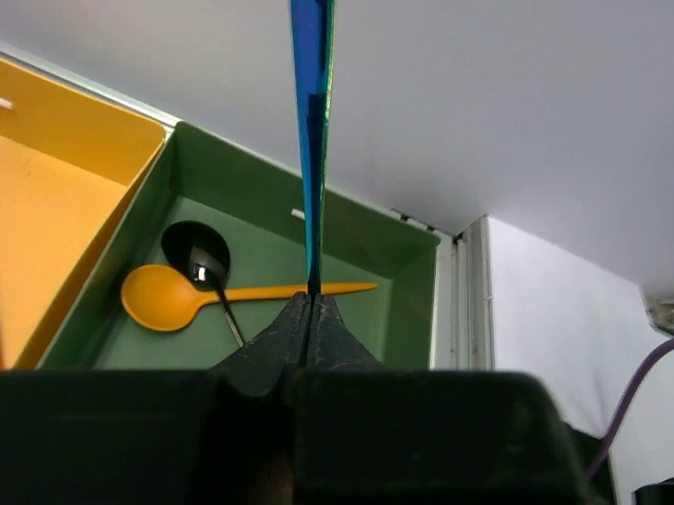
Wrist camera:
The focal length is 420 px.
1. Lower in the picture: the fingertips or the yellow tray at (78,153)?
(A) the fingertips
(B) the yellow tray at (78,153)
(A)
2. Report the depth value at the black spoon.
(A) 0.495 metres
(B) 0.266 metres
(B)
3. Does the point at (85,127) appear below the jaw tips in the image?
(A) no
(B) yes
(A)
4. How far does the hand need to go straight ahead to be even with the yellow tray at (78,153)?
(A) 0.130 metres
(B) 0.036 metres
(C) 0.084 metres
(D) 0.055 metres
(A)
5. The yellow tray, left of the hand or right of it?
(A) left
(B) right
(A)
